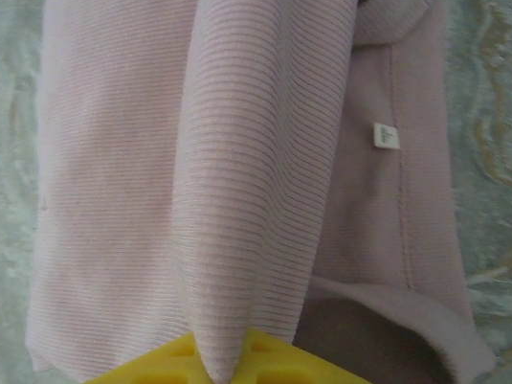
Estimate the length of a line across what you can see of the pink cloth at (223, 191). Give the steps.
Physical size ≈ 17.4 cm
Edge pixels: (40, 191), (450, 191)
Size in the image = 450 − 40 = 410 px
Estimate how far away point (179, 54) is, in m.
0.136
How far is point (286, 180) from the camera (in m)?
0.094
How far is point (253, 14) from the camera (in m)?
0.077
